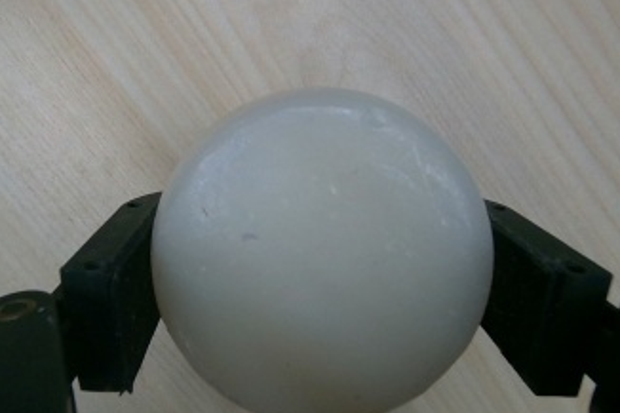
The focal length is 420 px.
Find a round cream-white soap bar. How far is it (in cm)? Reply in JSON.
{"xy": [322, 236], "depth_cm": 7.0}
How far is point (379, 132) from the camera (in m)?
0.07
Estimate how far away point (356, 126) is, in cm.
7.2
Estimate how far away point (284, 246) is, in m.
0.07
